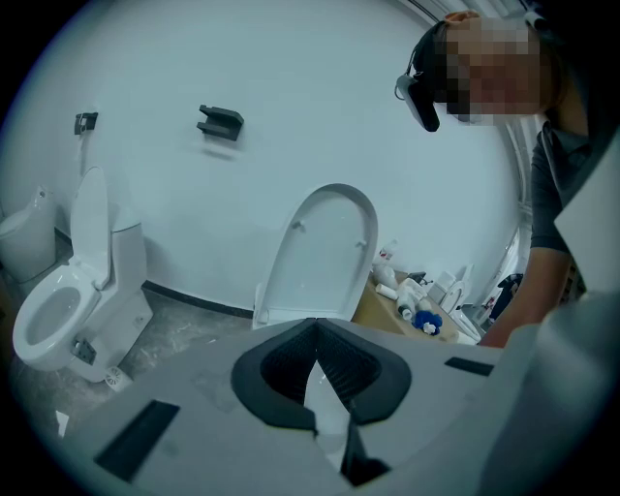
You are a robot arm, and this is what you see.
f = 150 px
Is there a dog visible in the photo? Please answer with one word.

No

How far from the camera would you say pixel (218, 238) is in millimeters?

655

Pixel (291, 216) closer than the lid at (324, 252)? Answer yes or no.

Yes

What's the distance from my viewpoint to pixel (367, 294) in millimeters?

583

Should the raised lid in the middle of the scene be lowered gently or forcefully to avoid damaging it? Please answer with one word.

Gently

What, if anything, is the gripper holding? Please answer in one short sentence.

The gripper does not appear to be holding anything.

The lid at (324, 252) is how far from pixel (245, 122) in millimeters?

615

